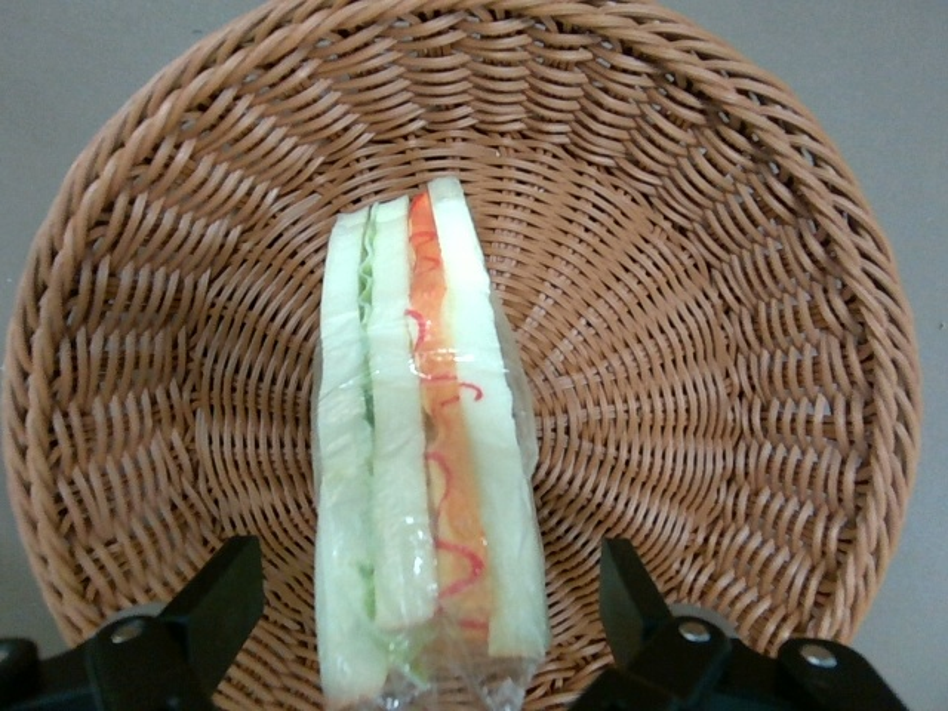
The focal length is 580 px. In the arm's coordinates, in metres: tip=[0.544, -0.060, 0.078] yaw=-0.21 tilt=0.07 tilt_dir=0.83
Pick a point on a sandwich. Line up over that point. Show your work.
Sandwich: pixel (425, 489)
Where the gripper would land: (435, 547)
Offset right in the picture ≈ 0.000 m
Offset up in the picture ≈ 0.029 m
Picture right, in the arm's axes = (cos(yaw), sin(yaw)) = (cos(-0.21), sin(-0.21)) = (0.978, -0.208)
Picture up, in the arm's axes = (-sin(yaw), cos(yaw)) = (0.208, 0.978)
Move = offset right * picture right + offset up * picture up = 0.000 * (0.978, -0.208) + 0.029 * (0.208, 0.978) = (0.006, 0.028) m
Target = tip + move = (0.544, -0.060) + (0.006, 0.028) = (0.550, -0.032) m
Length of the move = sqrt(0.006^2 + 0.028^2) = 0.029 m
Already lined up (within 0.02 m)? 0.029 >= 0.02, so no
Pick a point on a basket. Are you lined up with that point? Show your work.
Basket: pixel (711, 339)
Where the gripper would land: (435, 547)
Offset right in the picture ≈ 0.106 m
Offset up in the picture ≈ 0.054 m
Picture right, in the arm's axes = (cos(yaw), sin(yaw)) = (cos(-0.21), sin(-0.21)) = (0.978, -0.208)
Picture up, in the arm's axes = (-sin(yaw), cos(yaw)) = (0.208, 0.978)
Move = offset right * picture right + offset up * picture up = 0.106 * (0.978, -0.208) + 0.054 * (0.208, 0.978) = (0.115, 0.031) m
Target = tip + move = (0.544, -0.060) + (0.115, 0.031) = (0.659, -0.029) m
Length of the move = sqrt(0.115^2 + 0.031^2) = 0.119 m
Lined up (within 0.02 m)? 0.119 >= 0.02, so no
